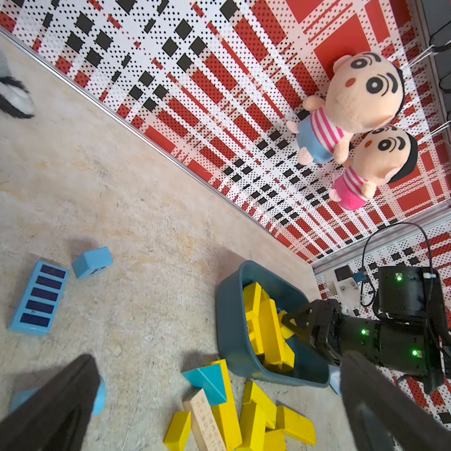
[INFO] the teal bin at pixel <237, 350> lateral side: right
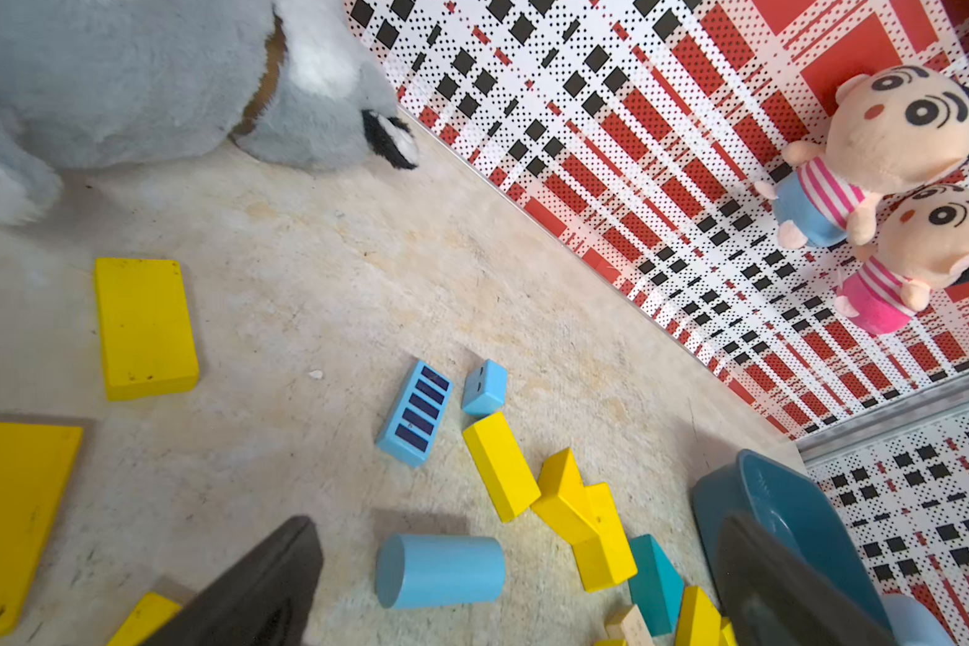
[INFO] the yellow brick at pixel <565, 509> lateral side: right
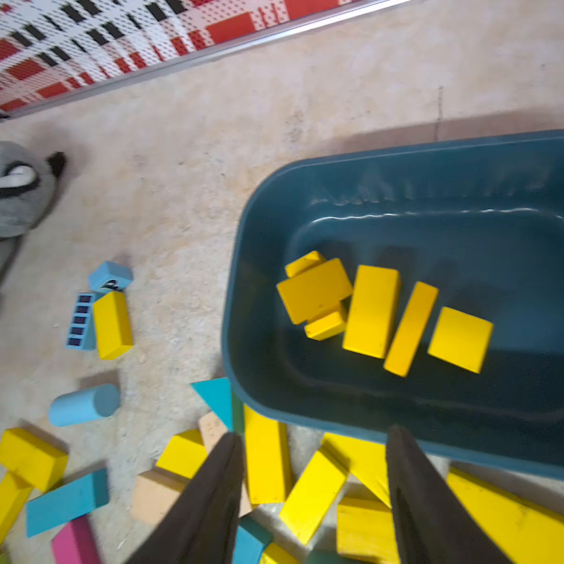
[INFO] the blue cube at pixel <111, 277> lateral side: left
